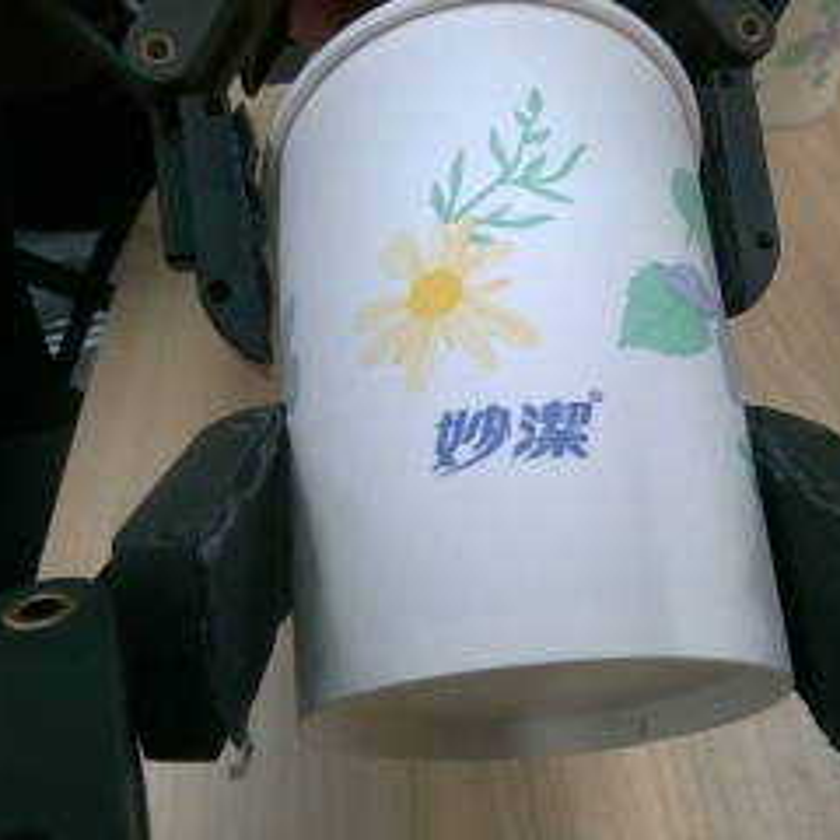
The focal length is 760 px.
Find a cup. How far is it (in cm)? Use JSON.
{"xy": [519, 404], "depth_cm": 6.8}
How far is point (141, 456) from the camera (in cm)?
26.8
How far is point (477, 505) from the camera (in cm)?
6.6
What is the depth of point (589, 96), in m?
0.083
